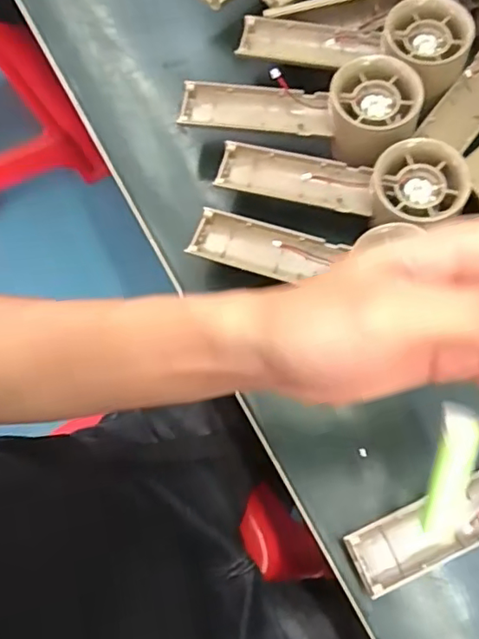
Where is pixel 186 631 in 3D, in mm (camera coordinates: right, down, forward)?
(-38, 240, 423)

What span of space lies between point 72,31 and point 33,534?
1.267 ft

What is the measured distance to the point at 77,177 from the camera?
1326mm

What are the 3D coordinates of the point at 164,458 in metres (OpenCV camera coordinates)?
(-0.064, 0.127, 0.513)

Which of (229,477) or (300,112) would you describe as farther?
(229,477)

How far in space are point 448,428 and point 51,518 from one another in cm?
32.6

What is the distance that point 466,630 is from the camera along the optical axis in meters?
0.282

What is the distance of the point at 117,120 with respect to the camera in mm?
441

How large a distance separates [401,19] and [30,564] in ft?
1.459

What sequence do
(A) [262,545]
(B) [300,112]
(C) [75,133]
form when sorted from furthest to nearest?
(C) [75,133] > (A) [262,545] > (B) [300,112]

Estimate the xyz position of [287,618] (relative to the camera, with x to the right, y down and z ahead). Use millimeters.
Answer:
(44, 266, 476)

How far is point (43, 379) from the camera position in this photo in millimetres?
296

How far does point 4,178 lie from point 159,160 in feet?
3.248

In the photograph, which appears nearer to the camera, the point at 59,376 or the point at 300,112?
the point at 59,376

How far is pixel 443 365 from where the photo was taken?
205 mm

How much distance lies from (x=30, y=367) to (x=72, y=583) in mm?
196

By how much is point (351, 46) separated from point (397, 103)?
0.077 metres

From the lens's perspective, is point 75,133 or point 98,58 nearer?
point 98,58

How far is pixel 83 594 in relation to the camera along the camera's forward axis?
40.4 cm

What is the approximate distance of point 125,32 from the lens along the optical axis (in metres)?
0.474

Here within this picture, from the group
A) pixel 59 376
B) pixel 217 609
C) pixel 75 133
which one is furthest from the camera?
pixel 75 133

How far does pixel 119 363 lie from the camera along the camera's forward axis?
0.837 ft

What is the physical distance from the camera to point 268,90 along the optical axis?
1.301 ft
